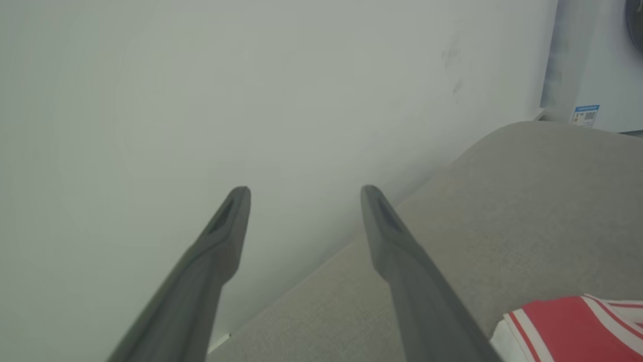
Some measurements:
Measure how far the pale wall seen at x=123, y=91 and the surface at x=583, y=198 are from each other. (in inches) Around 23.1 inches
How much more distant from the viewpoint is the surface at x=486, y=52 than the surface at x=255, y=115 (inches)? Around 10.7 inches
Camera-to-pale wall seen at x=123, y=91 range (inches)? Around 12.1 inches
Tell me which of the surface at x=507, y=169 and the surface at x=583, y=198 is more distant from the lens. The surface at x=507, y=169
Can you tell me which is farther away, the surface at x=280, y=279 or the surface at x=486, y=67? The surface at x=486, y=67
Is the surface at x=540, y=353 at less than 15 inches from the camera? Yes
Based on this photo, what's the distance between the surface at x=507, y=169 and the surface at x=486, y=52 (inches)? Around 15.7 inches
